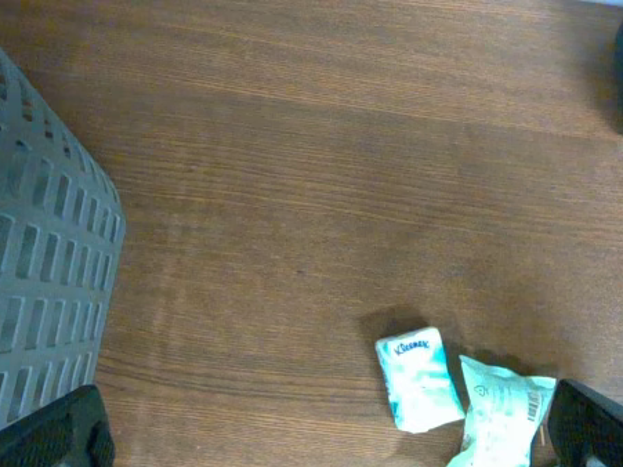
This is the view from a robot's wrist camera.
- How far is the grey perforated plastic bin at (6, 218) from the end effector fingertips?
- 202 millimetres.
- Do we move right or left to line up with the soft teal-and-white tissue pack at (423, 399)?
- Right.
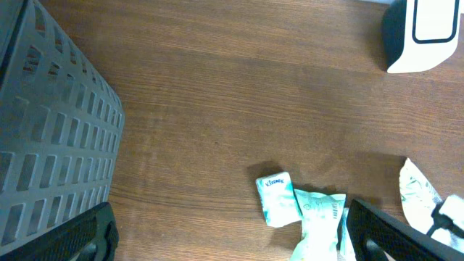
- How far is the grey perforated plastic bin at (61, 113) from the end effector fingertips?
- 201 millimetres.
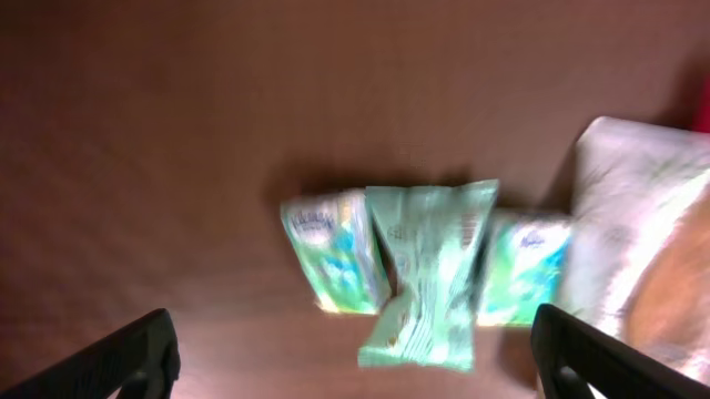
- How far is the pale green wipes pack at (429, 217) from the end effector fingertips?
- 135 millimetres.
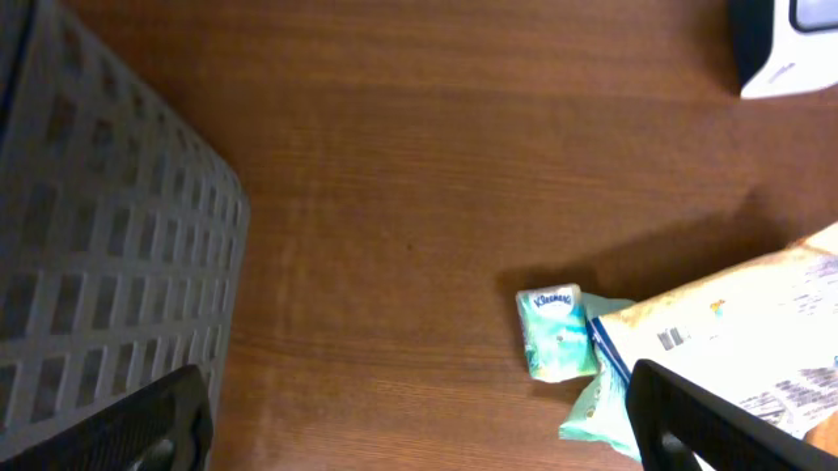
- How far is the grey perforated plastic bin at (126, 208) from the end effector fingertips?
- 206 millimetres.
